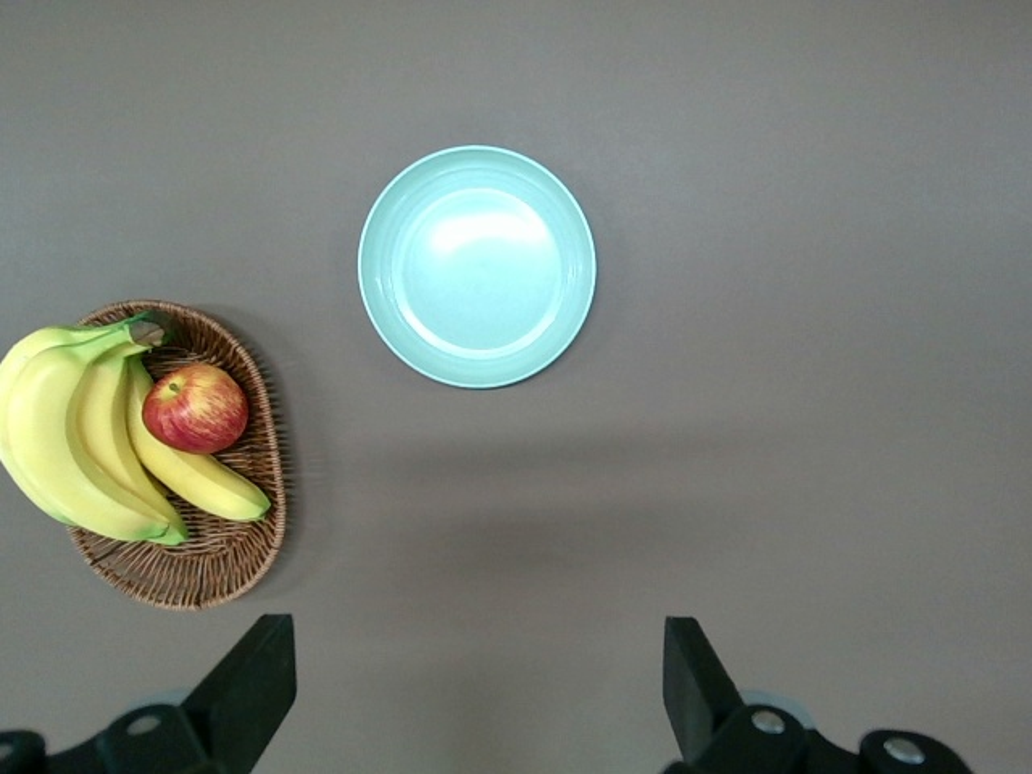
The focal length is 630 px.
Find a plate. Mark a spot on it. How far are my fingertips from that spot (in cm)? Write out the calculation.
Where the fingertips would meet: pixel (481, 630), depth ≈ 16.4 cm
Plate: pixel (474, 249), depth ≈ 53.4 cm
Forward = object depth - fingertip depth = 53.4 - 16.4 = 37.0 cm
Right of the fingertips ≈ -2.9 cm
Down from the fingertips ≈ -18.6 cm
Total distance = sqrt(forward^2 + right^2 + down^2) = sqrt(37.0^2 + (-2.9)^2 + (-18.6)^2) = 41.5 cm
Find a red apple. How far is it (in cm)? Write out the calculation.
Pixel: (195, 407)
Edges: (164, 378), (230, 444)
Apparent size = sqrt((230 - 164)^2 + (444 - 378)^2) = 93 px
True size ≈ 7.4 cm
Distance from the camera = focal length * true size / apparent size = 630 * 7.4 / 93 = 50.1 cm
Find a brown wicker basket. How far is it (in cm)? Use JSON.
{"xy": [199, 573], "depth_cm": 57.4}
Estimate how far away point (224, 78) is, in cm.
52.6
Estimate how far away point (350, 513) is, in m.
0.58
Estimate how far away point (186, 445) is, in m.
0.50
